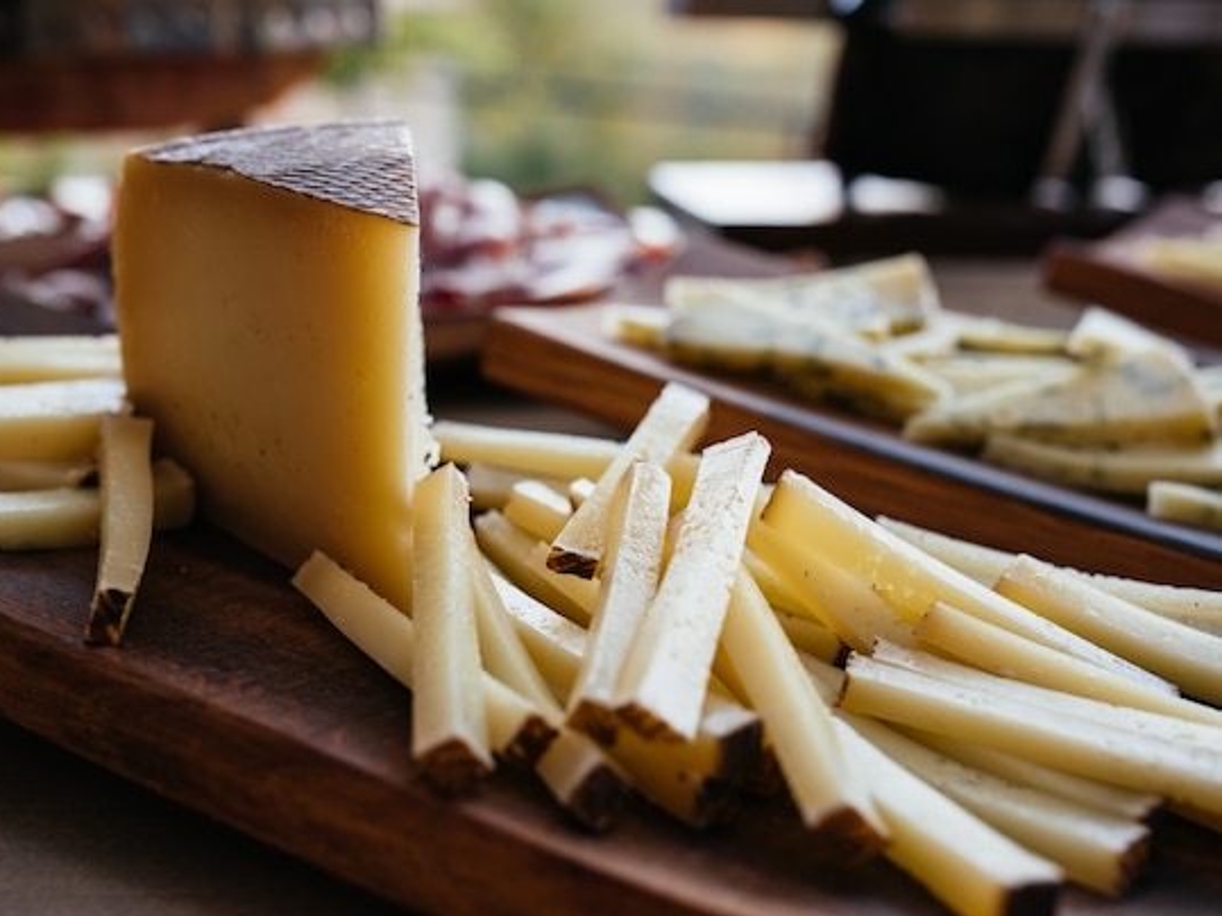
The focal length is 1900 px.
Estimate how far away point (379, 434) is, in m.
0.440
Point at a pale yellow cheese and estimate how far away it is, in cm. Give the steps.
Position in the image: (282, 334)
Opposite edges: (236, 130), (395, 601)
Span in the image = √((395 - 236)² + (601 - 130)²) = 497 px
Real span ≈ 12.0 cm
Distance from the camera = focal length × real span / span in the image = 1900 × 12.0 / 497 = 45.9 cm
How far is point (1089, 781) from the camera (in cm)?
38.0
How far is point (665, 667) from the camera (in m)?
0.370
